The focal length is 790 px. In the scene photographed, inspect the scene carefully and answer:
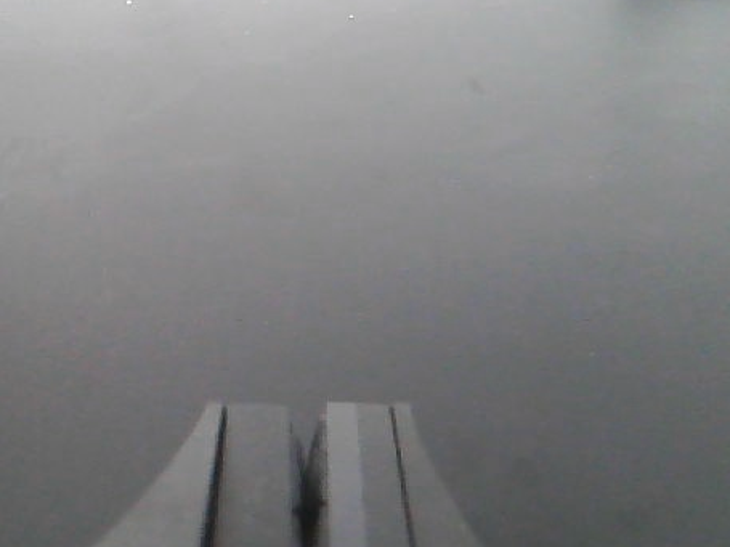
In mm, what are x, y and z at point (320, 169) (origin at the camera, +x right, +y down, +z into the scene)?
(-26, -61, 461)

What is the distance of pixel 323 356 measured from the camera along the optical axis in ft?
1.070

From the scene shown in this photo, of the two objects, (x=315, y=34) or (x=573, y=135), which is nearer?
(x=573, y=135)

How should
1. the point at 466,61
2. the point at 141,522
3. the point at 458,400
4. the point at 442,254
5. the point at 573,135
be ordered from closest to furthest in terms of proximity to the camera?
the point at 141,522 → the point at 458,400 → the point at 442,254 → the point at 573,135 → the point at 466,61

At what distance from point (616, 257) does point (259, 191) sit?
0.628 ft

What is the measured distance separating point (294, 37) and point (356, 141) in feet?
0.678

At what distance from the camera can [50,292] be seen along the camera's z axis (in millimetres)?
369

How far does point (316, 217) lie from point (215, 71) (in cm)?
23.4

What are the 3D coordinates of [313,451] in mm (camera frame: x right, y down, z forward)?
(-7, 24, 107)

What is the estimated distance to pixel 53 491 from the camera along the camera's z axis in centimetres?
27.1

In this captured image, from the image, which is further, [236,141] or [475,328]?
[236,141]

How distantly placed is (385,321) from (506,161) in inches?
6.23

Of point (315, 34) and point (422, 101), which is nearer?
point (422, 101)

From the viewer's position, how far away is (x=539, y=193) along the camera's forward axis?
427 millimetres

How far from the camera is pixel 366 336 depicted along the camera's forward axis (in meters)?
0.337

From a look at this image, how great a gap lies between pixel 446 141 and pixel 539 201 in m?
0.084

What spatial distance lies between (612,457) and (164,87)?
422 mm

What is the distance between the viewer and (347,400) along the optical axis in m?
0.314

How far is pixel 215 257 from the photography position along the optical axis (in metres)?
0.390

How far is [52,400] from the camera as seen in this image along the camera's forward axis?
309mm

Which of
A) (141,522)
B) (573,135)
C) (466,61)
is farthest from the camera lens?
(466,61)

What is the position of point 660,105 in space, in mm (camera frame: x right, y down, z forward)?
(183, -105, 506)

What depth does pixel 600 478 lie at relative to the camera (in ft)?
0.894
